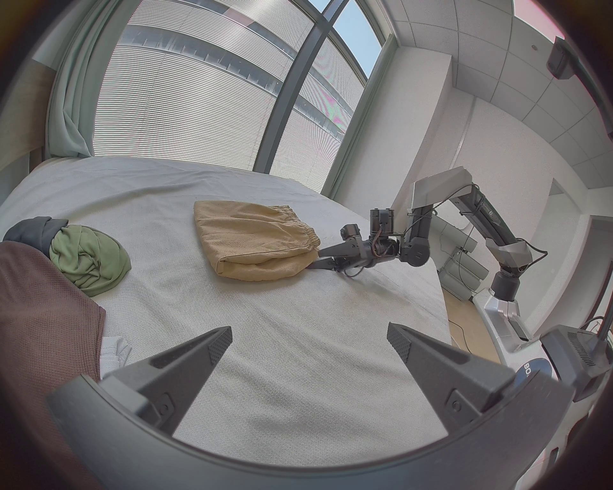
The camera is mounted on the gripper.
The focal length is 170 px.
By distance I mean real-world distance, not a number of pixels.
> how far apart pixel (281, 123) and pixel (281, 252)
138.9 cm
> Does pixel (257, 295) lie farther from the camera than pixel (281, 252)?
nope
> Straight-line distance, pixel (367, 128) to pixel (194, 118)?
189.6 cm
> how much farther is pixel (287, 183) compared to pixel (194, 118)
48.0 cm
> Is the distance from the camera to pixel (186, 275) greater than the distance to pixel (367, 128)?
nope
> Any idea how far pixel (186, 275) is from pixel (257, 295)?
10.9 cm
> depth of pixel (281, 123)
119.7 cm
